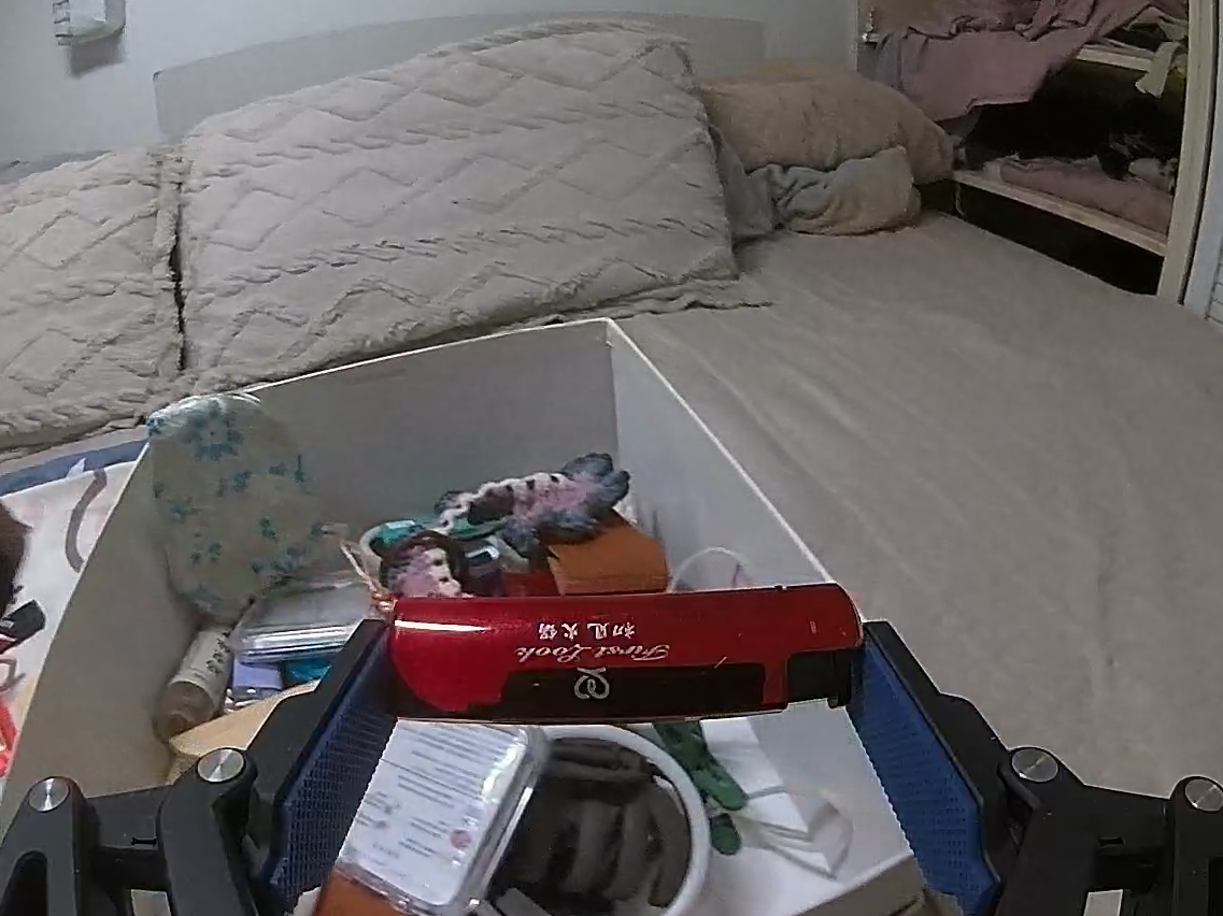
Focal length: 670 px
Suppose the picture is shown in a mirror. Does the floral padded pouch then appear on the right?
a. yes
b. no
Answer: a. yes
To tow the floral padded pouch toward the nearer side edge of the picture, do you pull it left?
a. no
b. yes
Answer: b. yes
